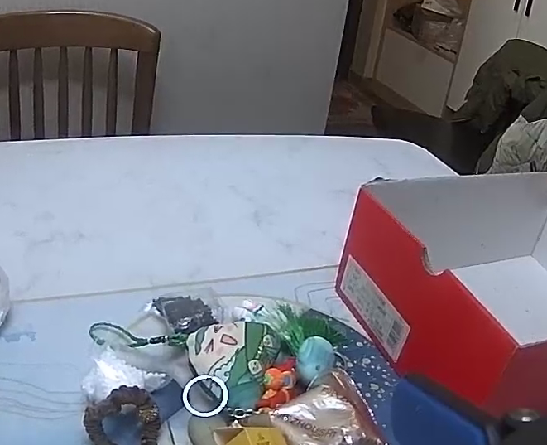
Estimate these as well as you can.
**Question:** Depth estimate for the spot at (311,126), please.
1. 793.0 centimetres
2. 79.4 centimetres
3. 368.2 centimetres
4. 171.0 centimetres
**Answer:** 4

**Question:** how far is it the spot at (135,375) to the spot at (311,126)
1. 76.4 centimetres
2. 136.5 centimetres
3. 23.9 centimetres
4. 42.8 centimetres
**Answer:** 2

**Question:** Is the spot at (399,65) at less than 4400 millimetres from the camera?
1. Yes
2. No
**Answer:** 1

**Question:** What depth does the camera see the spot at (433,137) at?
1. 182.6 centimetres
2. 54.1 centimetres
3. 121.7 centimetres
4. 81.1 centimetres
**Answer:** 1

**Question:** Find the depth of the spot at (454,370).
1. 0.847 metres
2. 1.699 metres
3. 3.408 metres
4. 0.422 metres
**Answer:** 4

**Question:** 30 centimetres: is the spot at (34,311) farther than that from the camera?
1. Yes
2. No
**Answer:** 1

